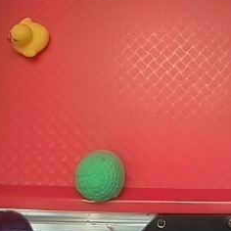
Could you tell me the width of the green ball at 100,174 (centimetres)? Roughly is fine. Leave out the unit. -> 4
